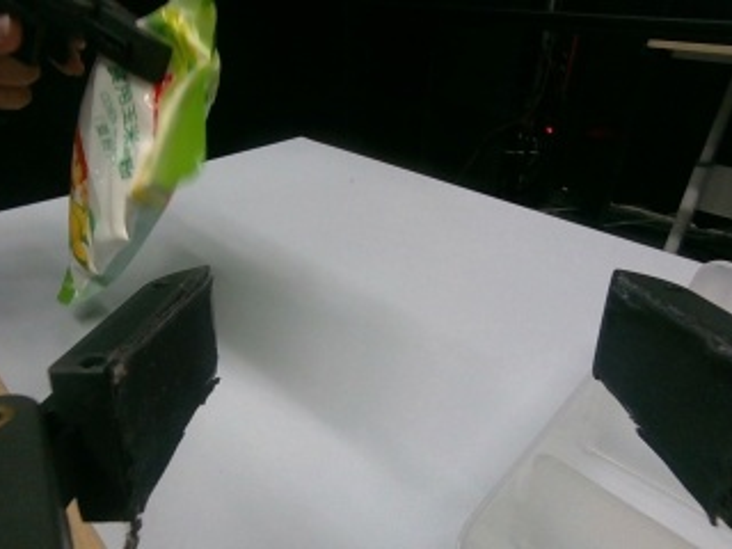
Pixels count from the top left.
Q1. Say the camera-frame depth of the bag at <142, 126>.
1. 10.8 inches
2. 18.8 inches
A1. 1. 10.8 inches

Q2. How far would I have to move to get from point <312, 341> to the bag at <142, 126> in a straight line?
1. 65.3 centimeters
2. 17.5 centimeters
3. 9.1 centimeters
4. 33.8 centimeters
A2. 2. 17.5 centimeters

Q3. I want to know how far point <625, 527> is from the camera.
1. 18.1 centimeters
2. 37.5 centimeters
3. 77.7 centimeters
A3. 1. 18.1 centimeters

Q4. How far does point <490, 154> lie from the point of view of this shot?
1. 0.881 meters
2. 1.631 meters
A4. 2. 1.631 meters

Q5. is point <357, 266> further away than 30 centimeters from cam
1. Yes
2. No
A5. 1. Yes

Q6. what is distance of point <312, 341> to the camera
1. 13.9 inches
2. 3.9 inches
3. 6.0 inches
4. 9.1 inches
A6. 1. 13.9 inches

